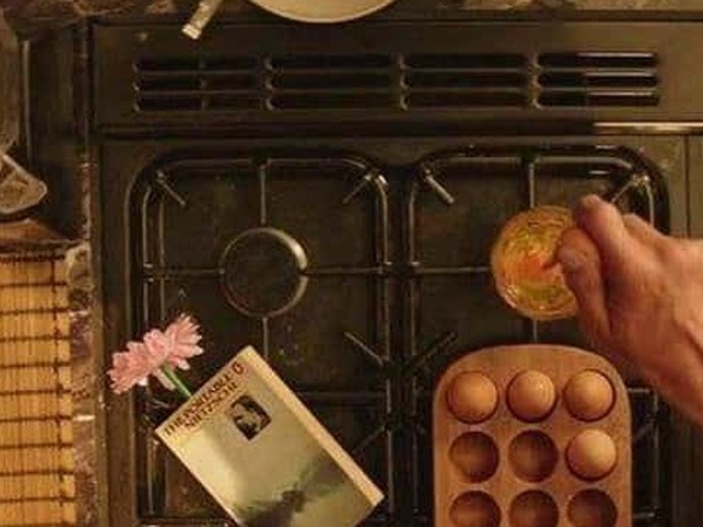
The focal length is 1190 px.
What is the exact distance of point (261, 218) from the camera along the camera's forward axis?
3.87 feet

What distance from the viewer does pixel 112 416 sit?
1.18 metres

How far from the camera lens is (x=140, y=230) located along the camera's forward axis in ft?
3.87

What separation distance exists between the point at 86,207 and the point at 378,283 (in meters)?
0.29

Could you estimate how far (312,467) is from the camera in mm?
1165

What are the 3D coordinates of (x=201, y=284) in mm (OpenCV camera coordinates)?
(-148, 21, 1189)

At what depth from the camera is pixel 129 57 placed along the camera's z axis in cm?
117

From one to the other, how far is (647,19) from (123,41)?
0.51 metres

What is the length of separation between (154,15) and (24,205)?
23cm

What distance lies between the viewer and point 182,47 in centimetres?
117

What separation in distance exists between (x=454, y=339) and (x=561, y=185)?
0.61ft

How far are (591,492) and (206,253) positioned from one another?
0.44 m

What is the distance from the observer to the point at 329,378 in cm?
119

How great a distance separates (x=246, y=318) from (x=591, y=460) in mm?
360

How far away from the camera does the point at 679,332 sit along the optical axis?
979 millimetres

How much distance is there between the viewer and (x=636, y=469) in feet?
3.81

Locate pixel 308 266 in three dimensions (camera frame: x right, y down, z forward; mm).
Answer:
(-42, 3, 1175)

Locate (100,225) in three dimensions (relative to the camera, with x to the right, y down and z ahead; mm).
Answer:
(-245, -37, 1175)
